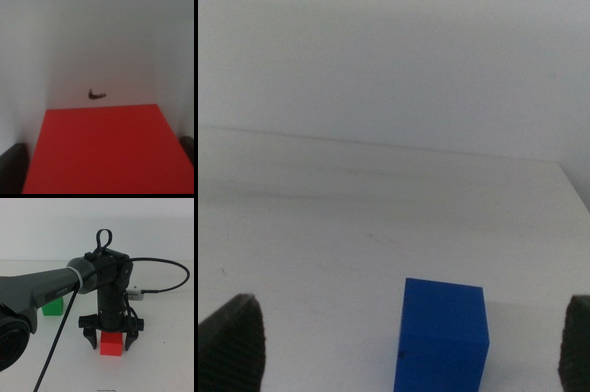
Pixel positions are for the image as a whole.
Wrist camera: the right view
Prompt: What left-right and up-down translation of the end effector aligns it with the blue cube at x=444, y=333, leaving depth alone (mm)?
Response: Move 24 mm right and 88 mm down to align with the blue cube at x=444, y=333.

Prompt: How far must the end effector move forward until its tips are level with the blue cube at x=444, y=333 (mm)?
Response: About 124 mm, forward only.

